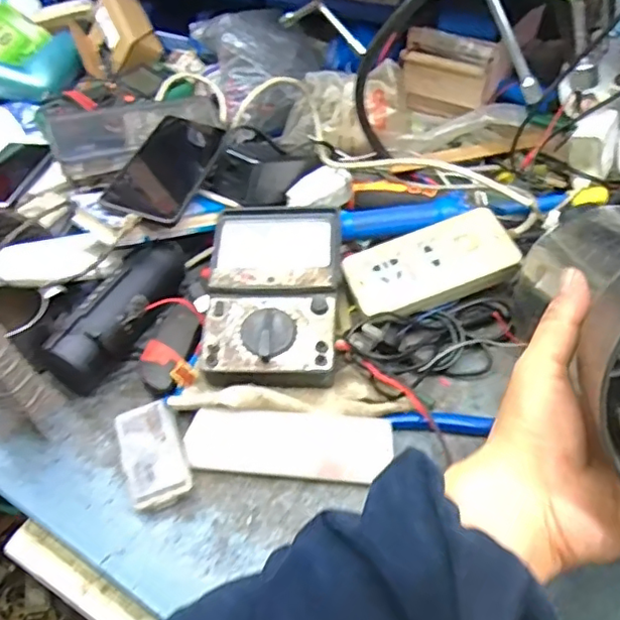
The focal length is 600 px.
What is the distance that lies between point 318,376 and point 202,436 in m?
0.102

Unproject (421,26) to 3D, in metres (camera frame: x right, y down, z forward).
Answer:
(0.130, -0.331, 0.700)

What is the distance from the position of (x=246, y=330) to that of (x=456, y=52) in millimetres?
428

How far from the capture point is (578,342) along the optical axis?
34.1cm

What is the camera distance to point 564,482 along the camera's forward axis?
1.029ft

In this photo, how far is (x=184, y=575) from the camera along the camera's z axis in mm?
410

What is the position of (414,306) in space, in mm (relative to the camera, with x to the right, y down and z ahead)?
(92, -3, 537)

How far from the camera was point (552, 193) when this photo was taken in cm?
63.9

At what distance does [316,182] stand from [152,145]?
45.7 cm

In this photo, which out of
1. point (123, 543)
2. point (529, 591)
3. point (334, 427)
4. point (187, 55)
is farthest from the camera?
point (187, 55)

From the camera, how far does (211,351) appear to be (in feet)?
1.615

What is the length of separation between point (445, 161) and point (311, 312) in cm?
25.5

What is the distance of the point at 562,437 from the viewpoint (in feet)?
1.066

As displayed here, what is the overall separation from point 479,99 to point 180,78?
1.227 feet

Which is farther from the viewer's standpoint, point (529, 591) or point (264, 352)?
point (264, 352)

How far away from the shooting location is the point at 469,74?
68.9 cm

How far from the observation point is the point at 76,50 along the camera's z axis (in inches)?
32.58

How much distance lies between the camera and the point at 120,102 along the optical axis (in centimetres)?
72.6

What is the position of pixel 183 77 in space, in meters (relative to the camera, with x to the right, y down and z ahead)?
(-0.167, -0.308, 0.776)

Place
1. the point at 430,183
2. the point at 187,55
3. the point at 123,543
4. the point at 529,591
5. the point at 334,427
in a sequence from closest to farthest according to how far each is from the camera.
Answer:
1. the point at 529,591
2. the point at 123,543
3. the point at 334,427
4. the point at 430,183
5. the point at 187,55

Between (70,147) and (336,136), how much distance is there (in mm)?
300

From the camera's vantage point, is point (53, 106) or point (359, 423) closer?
point (359, 423)

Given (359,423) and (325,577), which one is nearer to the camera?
(325,577)
